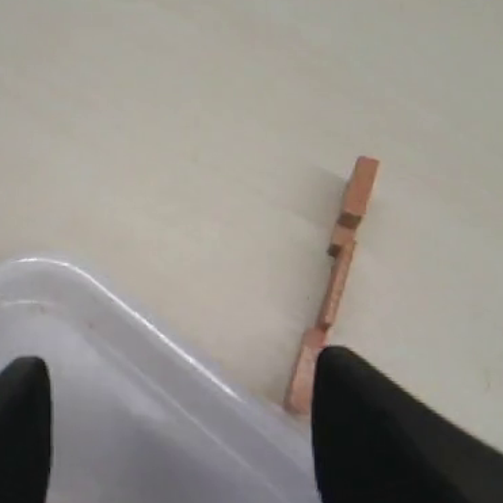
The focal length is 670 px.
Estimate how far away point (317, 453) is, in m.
0.117
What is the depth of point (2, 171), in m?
0.230
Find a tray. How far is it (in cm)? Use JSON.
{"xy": [64, 340], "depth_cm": 21.2}
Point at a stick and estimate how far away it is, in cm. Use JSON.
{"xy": [334, 288], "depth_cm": 20.1}
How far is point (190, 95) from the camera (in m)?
0.230
